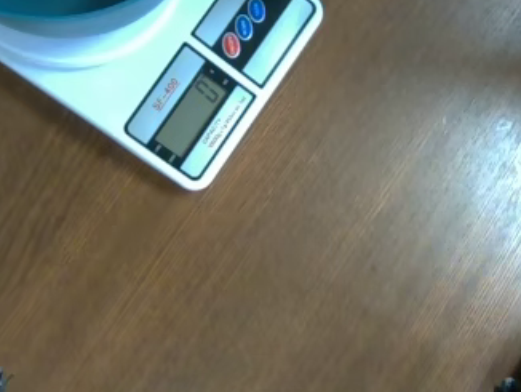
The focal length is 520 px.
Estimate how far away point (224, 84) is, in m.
0.327
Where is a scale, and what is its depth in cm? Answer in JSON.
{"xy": [168, 80], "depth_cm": 31.9}
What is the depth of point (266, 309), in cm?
34.2
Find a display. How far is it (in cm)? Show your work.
Location: (205, 96)
Edges: (168, 147), (214, 82)
Apparent span = sqrt((214 - 168)^2 + (147 - 82)^2) = 80 px
Physical span: about 5.0 cm
Distance from the camera = focal length * physical span / apparent span = 520 * 5.0 / 80 = 32.5 cm
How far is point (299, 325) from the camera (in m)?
0.345
